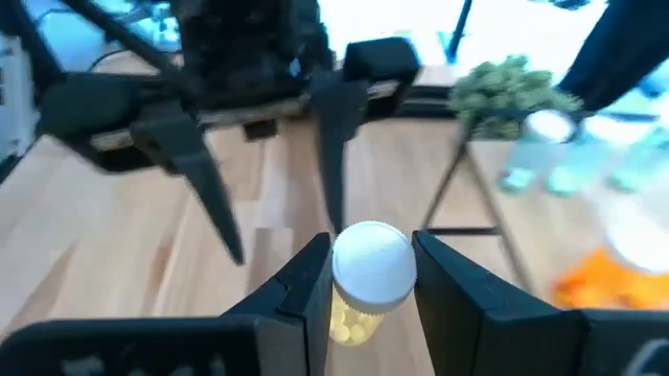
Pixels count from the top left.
From the camera's viewpoint, the closer of the spot at pixel column 488, row 180 and the spot at pixel column 300, row 23 is the spot at pixel column 300, row 23.
The spot at pixel column 101, row 44 lies at a distance from the spot at pixel column 18, row 305 of about 0.505 meters.
Of the spot at pixel column 18, row 305 and the spot at pixel column 468, row 336, the shallower in depth is the spot at pixel column 468, row 336.
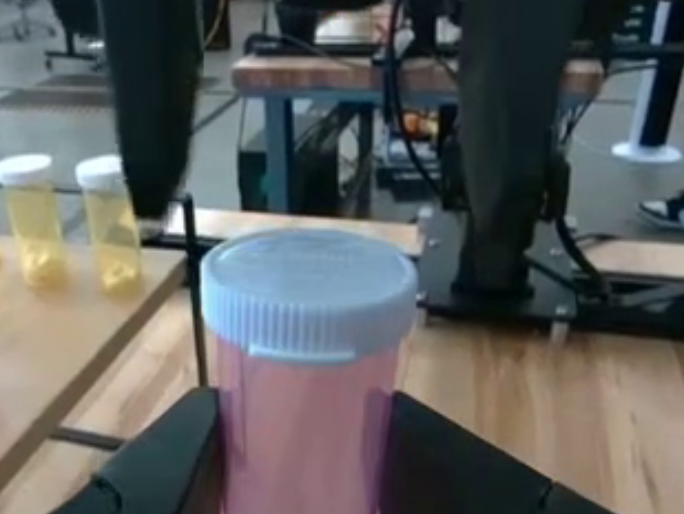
From the camera's viewpoint, the closer of the spot at pixel column 240, row 153 and the spot at pixel column 43, row 422 is the spot at pixel column 43, row 422.
The spot at pixel column 286, row 364 lies at a distance from the spot at pixel column 242, row 180 of about 2.001 meters.
Of the spot at pixel column 242, row 180 and the spot at pixel column 231, row 269, the shallower in depth is the spot at pixel column 231, row 269.
